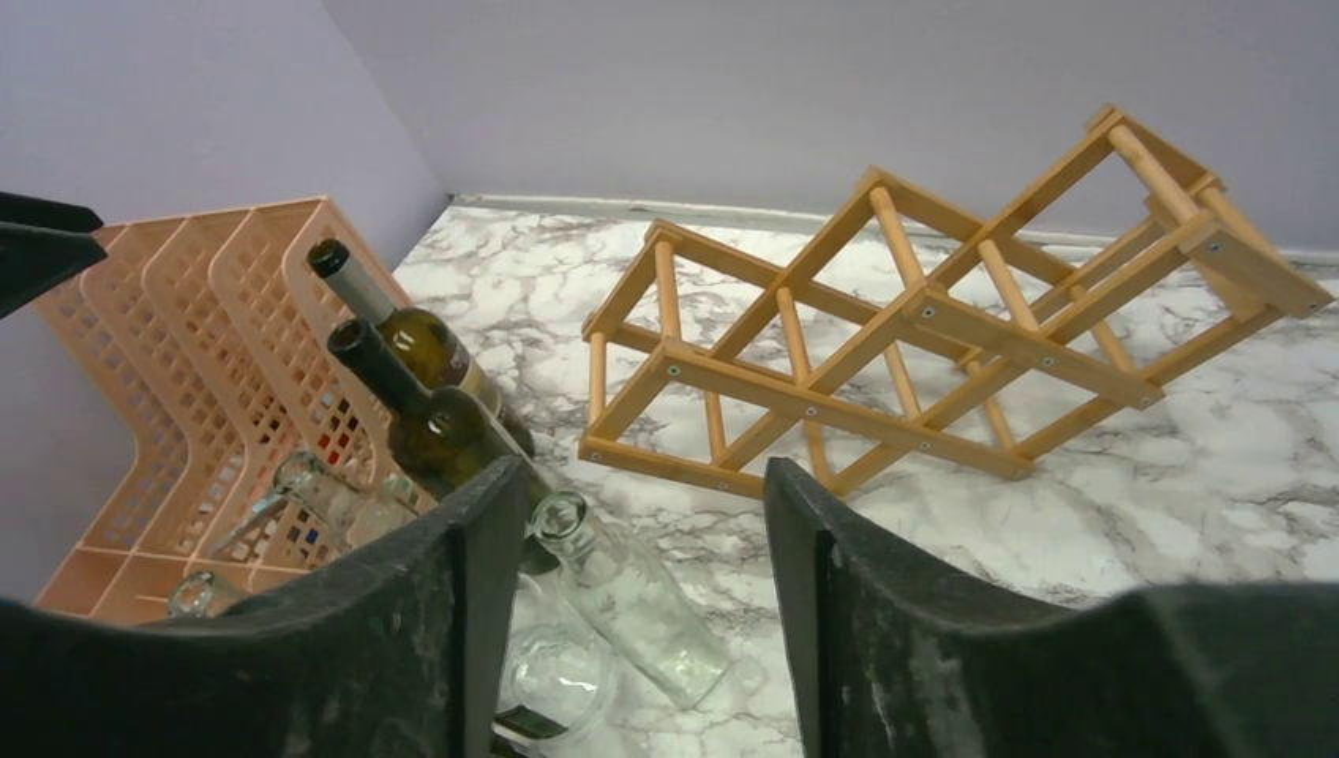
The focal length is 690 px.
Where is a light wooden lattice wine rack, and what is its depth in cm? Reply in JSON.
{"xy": [1197, 232], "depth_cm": 36.0}
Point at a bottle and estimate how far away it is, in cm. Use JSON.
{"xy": [425, 346], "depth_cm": 55.0}
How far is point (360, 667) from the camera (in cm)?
6.8
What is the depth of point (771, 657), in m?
0.518
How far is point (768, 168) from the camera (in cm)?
78.8
